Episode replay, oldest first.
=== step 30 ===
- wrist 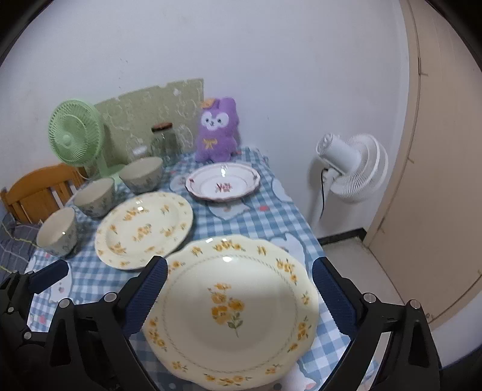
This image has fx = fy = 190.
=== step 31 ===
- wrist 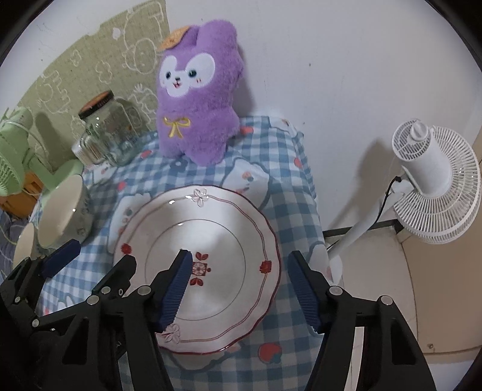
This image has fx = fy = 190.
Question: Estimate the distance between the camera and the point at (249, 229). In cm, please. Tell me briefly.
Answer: 18.3 centimeters from the camera.

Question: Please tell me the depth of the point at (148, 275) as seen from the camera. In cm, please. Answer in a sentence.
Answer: The depth is 18.0 centimeters.

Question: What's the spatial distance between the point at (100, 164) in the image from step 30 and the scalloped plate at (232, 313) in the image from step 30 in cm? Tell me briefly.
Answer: Roughly 60.8 centimeters in a straight line.

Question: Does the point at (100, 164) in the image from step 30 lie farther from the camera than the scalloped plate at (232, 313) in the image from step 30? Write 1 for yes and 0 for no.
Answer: 1

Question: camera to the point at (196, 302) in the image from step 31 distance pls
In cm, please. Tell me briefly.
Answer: About 16.9 centimeters.

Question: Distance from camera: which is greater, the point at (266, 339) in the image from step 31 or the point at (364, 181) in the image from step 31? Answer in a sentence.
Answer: That's the point at (364, 181) in the image from step 31.

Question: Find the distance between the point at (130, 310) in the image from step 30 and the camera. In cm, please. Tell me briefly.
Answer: Maybe 6.1 centimeters.

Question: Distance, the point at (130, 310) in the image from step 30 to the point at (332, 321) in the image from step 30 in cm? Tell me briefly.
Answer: Best guess: 23.5 centimeters.

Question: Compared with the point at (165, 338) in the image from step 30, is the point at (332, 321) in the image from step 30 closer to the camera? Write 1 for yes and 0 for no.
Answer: 0

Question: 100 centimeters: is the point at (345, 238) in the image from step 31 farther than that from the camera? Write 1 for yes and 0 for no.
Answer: 0

